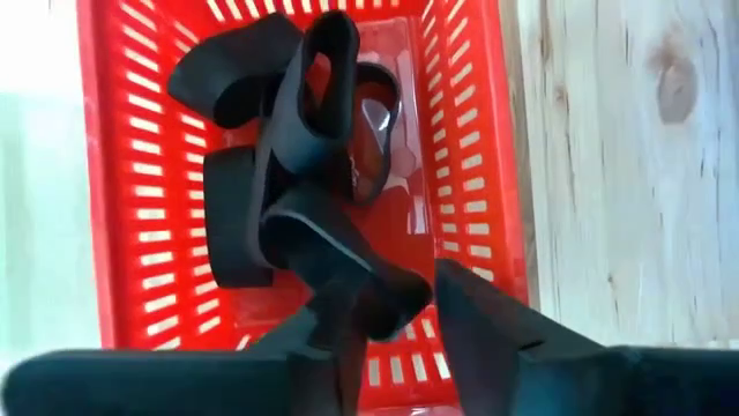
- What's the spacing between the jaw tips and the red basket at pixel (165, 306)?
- ~77 millimetres.
